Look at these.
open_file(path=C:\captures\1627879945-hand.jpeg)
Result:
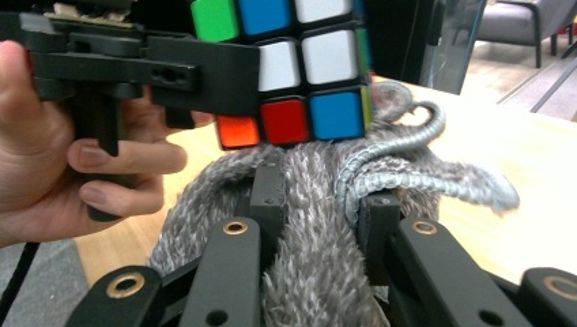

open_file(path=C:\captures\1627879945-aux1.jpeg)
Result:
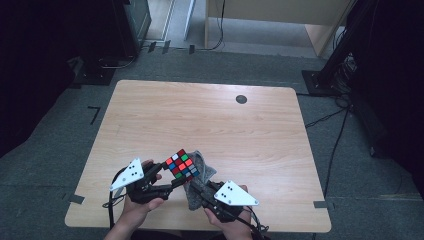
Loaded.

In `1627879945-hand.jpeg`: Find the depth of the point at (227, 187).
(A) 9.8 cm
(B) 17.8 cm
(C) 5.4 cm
A
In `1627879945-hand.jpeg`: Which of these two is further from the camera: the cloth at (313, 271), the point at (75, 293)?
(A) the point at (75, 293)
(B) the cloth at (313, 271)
A
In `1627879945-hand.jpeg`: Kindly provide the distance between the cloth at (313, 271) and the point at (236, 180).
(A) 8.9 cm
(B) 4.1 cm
B
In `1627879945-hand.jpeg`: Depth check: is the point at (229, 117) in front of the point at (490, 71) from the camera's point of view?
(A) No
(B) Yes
B
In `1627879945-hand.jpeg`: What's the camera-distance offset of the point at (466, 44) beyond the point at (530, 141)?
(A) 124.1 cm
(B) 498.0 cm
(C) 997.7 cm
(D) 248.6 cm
A
